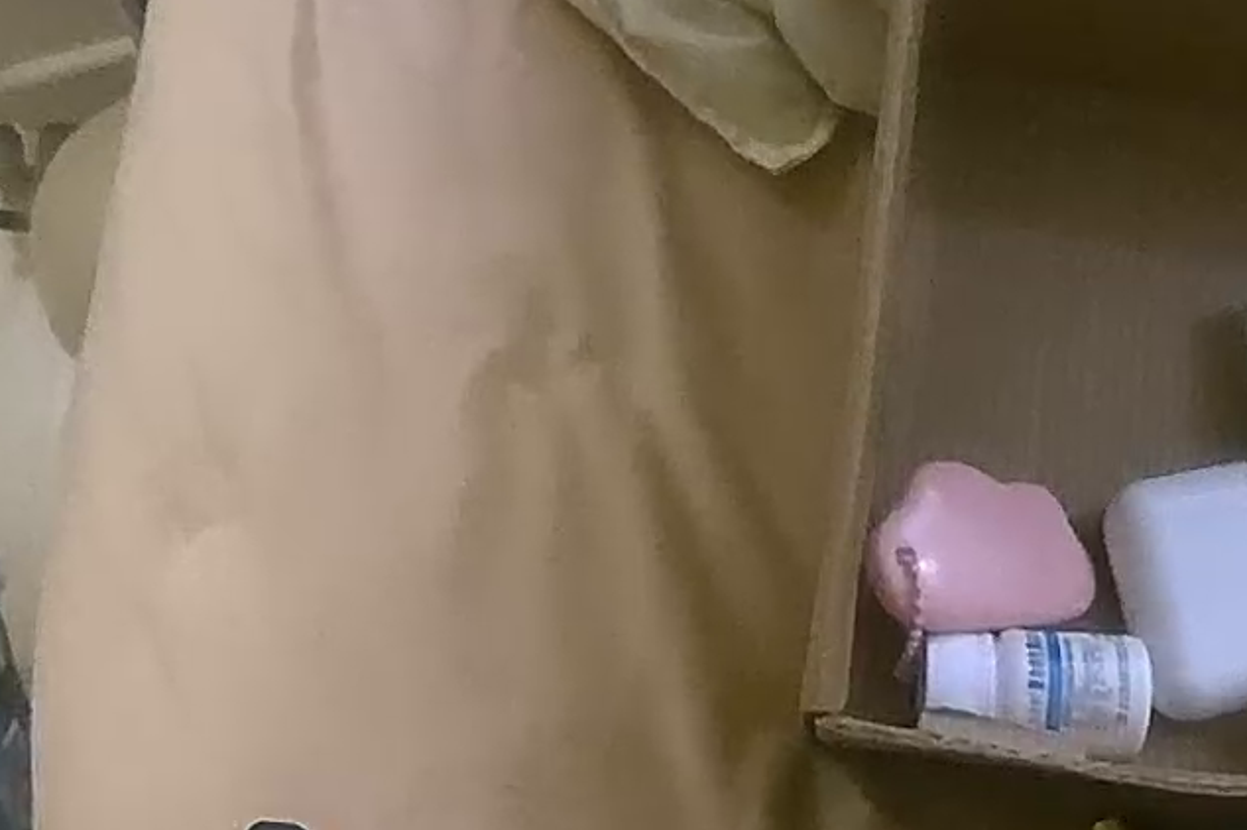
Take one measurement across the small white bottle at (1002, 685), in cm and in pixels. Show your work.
True span ≈ 4.8 cm
Opposite edges: (922, 679), (1151, 698)
Span in the image = √((1151 - 922)² + (698 - 679)²) = 230 px
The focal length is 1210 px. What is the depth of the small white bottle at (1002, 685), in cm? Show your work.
Depth = focal length · true span / span in the image = 1210 · 4.8 / 230 = 25.3 cm
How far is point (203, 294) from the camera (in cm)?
30.4
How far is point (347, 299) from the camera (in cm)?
30.1
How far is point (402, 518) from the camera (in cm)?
27.4
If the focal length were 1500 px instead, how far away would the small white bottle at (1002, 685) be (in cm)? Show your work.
Depth = focal length · true span / span in the image = 1500 · 4.8 / 230 = 31.3 cm
